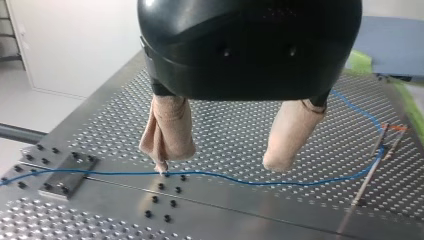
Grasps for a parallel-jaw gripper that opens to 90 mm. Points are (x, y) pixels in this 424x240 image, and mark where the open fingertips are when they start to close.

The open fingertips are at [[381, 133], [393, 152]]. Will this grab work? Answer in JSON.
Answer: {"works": true}

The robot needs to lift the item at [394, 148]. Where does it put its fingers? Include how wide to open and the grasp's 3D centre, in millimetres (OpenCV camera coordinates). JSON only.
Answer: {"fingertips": [[371, 141], [404, 144]], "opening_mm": 53, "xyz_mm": [262, 21, 463]}

